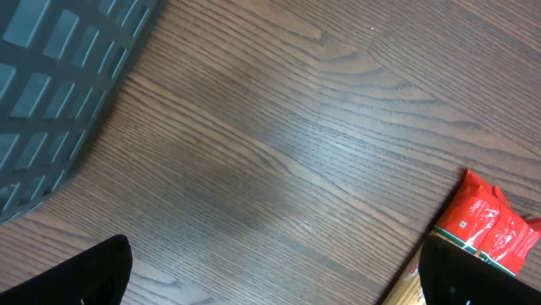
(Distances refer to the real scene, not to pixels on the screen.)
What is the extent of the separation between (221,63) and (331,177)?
15.6 cm

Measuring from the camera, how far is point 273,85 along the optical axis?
0.880 ft

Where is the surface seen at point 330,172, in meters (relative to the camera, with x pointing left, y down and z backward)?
(-0.059, 0.019, -0.275)

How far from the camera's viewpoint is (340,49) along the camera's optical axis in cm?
26.9

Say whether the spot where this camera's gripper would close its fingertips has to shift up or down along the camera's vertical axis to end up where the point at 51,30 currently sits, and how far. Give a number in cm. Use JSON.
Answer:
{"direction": "up", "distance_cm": 9.4}

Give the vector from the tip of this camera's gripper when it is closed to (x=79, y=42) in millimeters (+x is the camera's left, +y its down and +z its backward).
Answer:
(111, -98, -62)

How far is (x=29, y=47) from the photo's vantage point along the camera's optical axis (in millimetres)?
125

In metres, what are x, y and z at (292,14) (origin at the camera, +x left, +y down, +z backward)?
(-0.020, -0.134, -0.265)

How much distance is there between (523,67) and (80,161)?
44.1 centimetres

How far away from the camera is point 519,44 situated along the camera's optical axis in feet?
0.902

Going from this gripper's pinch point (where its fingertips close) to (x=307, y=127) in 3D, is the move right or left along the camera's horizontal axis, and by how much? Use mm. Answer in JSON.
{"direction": "right", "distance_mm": 36}

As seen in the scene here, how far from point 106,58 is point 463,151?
333 millimetres

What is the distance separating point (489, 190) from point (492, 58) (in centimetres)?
13.2

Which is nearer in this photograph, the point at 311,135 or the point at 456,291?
the point at 456,291

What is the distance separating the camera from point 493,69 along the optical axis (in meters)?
0.275

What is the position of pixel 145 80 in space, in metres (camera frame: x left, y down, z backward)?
(0.121, -0.070, -0.263)

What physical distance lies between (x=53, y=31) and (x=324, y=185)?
0.764ft

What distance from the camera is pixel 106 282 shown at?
3.02 inches

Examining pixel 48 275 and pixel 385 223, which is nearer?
pixel 48 275

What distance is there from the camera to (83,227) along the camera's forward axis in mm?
269

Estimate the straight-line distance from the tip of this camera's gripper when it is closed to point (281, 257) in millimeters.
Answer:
198

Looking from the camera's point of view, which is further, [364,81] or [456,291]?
[364,81]

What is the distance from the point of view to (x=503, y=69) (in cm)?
27.6

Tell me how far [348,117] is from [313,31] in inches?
3.55

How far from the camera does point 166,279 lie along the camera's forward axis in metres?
0.276
